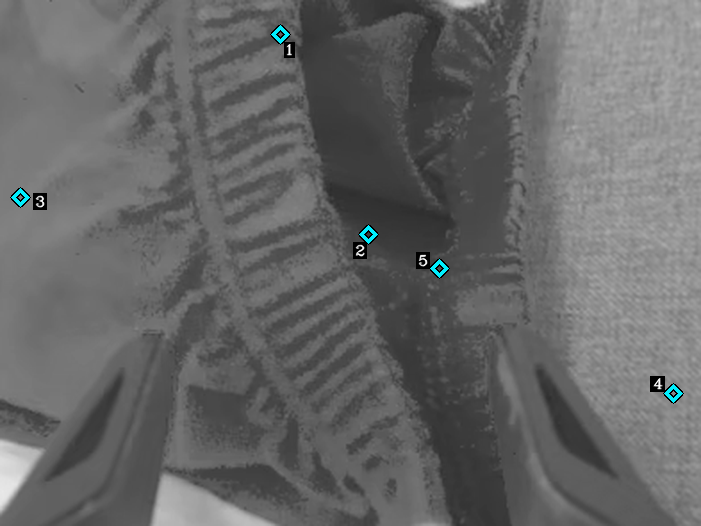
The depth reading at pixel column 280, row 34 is 14.1 cm.
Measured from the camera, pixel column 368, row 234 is 17.7 cm away.
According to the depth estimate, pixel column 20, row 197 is 16.3 cm from the camera.
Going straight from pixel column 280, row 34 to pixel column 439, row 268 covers 5.4 cm.
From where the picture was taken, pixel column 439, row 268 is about 16.9 cm away.
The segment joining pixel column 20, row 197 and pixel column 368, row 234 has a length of 6.6 cm.
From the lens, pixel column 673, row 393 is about 14.2 cm away.
